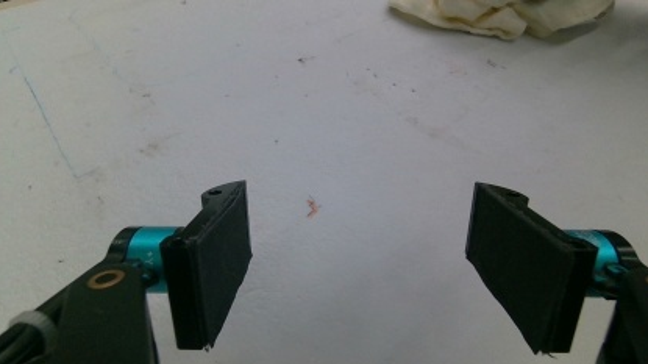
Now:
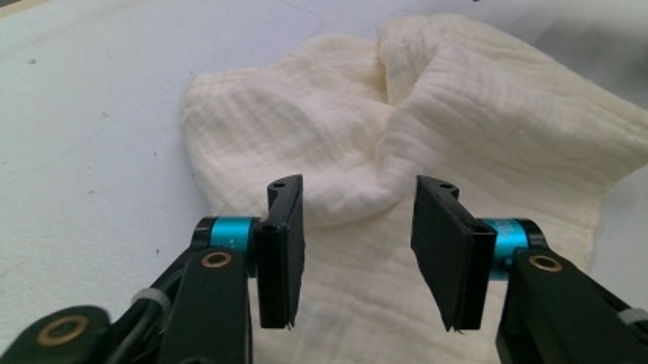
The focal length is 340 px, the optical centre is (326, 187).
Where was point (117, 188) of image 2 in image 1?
[246, 96]
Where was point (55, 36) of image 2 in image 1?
out of view
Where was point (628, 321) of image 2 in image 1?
on the gripper
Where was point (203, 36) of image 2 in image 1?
out of view
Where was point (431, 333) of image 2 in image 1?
hidden
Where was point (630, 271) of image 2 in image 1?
out of view
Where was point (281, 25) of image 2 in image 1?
out of view
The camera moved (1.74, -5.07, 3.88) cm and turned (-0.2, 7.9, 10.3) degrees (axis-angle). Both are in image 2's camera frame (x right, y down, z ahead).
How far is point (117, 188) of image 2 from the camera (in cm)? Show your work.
In image 1: (246, 96)
Lens distortion: small
Corrected for the turn = (246, 96) rotated by (0.2, -7.9, -10.3) degrees = (179, 111)
Disparity in y = 111 - 188 = -77 px
Pixels from centre = 111 - 187 = -76 px
Depth = (focal length * move down - pixels from centre * move ahead) / disparity = (340 * (-5.07) - (-76) * 3.88) / (-77) = (-1723.8 - (-294.88)) / (-77) = -1428.92 / (-77) = 18.6 cm
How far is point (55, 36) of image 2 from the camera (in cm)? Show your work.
In image 1: out of view, so can't triangulate
Estimated depth: about 28.3 cm
